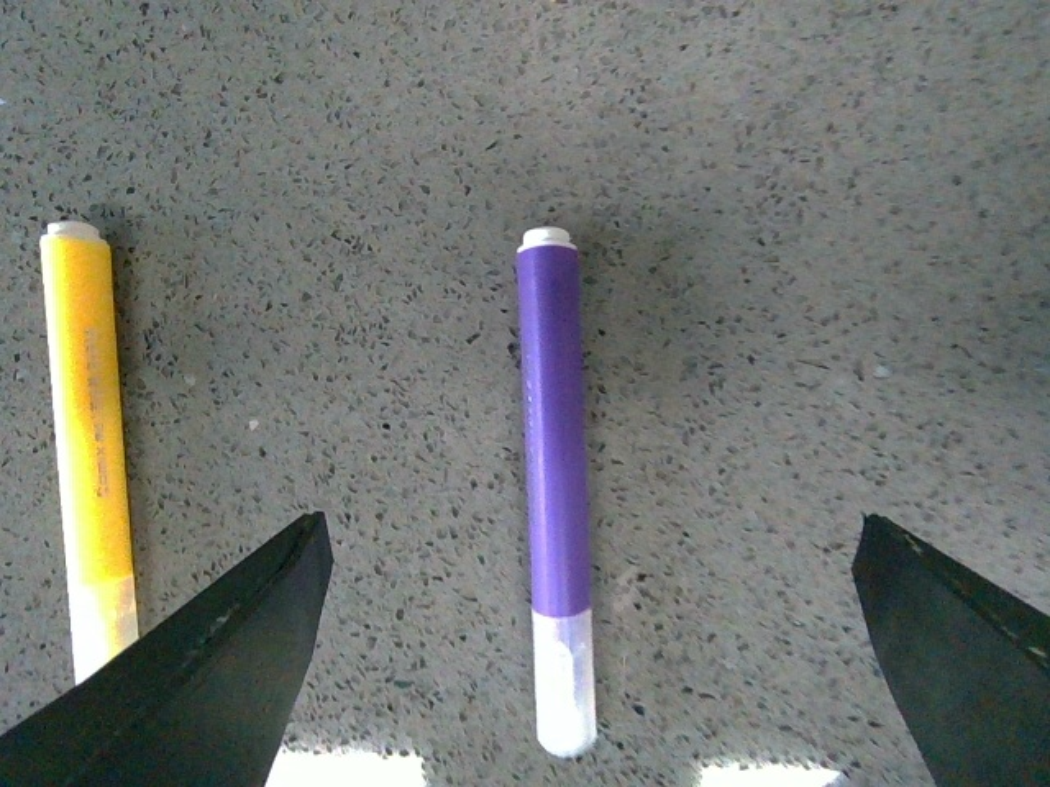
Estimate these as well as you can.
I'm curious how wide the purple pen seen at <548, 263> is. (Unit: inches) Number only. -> 0.6
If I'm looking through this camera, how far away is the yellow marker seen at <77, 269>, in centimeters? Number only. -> 16.9
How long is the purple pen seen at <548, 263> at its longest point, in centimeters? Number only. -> 13.2
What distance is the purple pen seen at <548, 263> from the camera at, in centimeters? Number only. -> 16.0
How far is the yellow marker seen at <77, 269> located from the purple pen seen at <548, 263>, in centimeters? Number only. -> 12.3
